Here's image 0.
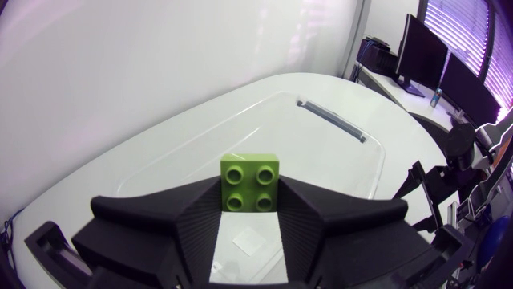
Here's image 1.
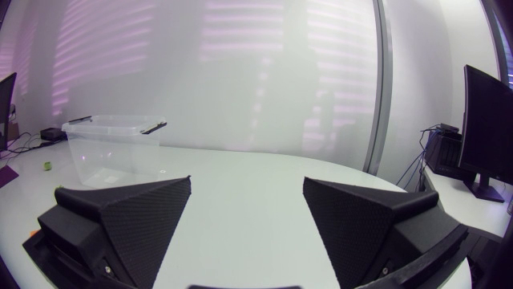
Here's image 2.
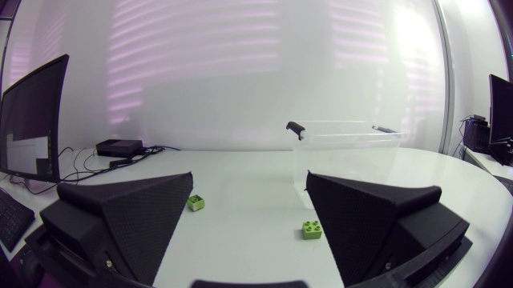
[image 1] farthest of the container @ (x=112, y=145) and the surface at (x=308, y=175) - The surface at (x=308, y=175)
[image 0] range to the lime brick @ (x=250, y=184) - 9.7 cm
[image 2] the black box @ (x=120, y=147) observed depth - 66.1 cm
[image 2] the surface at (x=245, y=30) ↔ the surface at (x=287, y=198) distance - 68.4 cm
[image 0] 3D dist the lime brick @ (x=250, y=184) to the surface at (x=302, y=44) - 91.7 cm
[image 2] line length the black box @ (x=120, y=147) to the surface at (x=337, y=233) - 85.4 cm
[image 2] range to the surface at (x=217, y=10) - 69.5 cm
